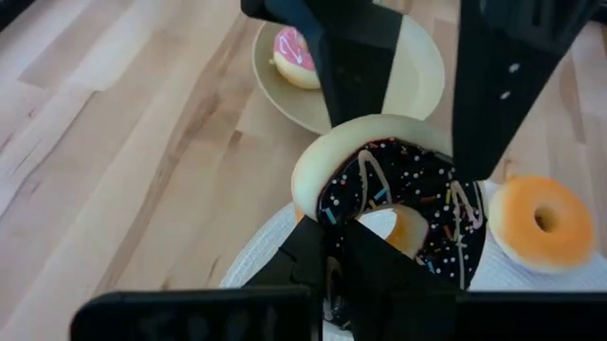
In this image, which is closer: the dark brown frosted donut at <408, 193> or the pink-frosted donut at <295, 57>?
The dark brown frosted donut, by the look of it.
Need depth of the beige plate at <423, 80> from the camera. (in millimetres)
That's 336 millimetres.
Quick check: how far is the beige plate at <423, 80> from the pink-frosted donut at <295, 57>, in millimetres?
Roughly 144 millimetres in a straight line.
